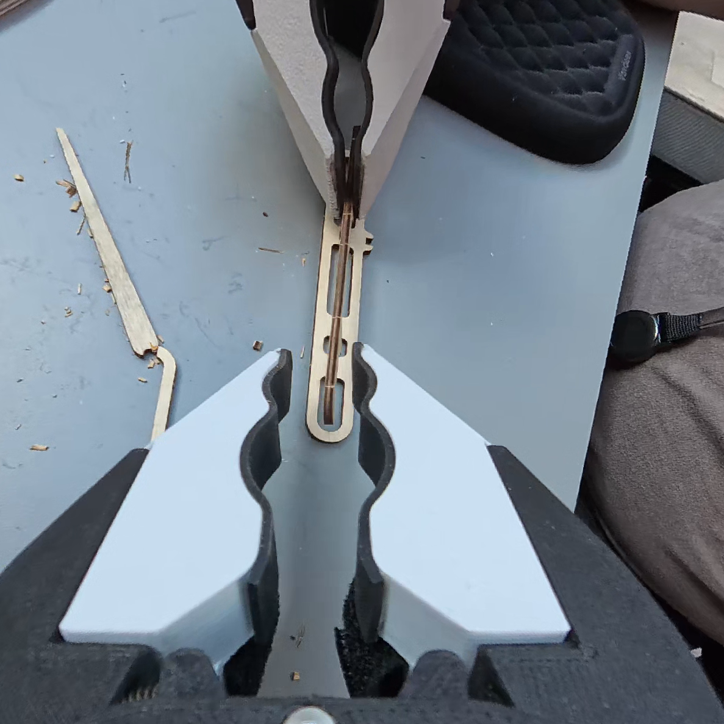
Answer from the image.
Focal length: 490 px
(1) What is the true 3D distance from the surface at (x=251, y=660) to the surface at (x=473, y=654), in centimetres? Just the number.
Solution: 10.5
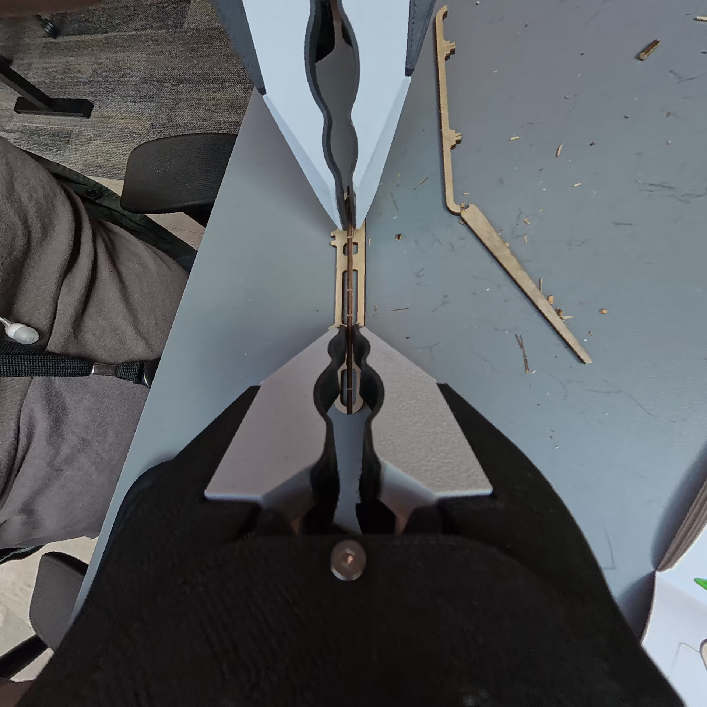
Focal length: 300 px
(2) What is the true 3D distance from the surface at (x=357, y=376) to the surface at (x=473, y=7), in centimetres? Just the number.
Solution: 22.2
